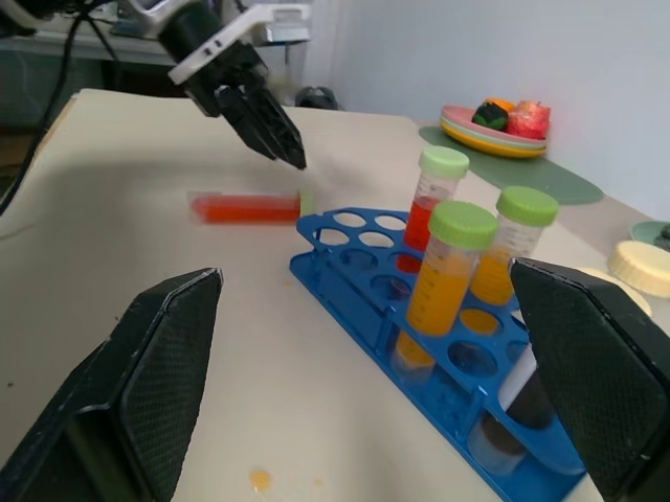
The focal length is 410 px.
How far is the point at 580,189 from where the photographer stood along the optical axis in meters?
0.64

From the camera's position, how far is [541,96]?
743 mm

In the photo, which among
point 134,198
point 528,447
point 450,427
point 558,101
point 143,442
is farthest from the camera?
point 558,101

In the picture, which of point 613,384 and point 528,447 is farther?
point 528,447

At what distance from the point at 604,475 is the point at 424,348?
0.560 feet

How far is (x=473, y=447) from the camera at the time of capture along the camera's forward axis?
0.732 feet

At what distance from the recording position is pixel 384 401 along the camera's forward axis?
252 millimetres

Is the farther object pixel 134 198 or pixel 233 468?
pixel 134 198

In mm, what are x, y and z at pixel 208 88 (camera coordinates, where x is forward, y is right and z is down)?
(326, -97, -128)

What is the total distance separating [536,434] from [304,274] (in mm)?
201

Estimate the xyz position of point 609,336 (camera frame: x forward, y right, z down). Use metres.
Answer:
(0.067, 0.045, 0.014)

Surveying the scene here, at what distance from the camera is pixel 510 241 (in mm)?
255

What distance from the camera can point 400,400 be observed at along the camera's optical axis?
0.836 feet

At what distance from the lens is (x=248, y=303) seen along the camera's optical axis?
12.16 inches

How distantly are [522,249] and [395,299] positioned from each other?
0.09 meters

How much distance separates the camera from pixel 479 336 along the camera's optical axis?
0.821ft

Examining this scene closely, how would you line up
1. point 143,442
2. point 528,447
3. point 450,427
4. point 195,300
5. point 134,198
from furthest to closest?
point 134,198 > point 450,427 > point 528,447 > point 195,300 > point 143,442

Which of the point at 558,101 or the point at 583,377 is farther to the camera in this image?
the point at 558,101

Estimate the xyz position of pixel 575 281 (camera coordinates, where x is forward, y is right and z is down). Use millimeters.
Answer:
(78, 46, 6)

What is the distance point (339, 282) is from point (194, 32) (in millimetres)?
214

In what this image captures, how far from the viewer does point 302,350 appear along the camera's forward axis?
0.912 ft

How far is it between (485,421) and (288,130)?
0.839 feet

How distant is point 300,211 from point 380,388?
0.19 meters
